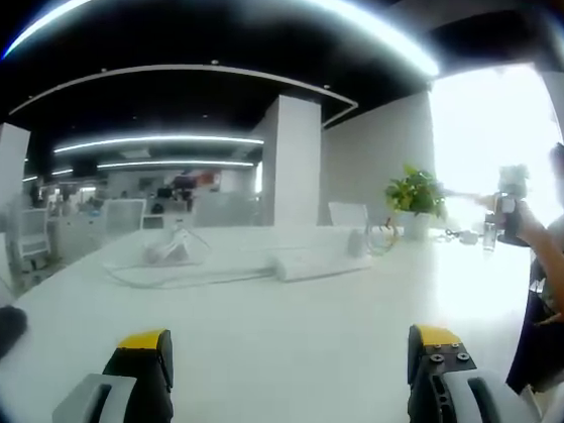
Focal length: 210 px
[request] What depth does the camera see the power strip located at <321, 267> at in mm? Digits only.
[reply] 354
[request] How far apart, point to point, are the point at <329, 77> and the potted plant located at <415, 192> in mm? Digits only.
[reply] 2134
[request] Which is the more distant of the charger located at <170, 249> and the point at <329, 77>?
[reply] point at <329, 77>
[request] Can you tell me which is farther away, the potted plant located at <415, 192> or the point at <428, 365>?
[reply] potted plant located at <415, 192>
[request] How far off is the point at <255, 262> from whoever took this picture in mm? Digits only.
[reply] 437
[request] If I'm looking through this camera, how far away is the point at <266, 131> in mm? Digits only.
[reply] 3161
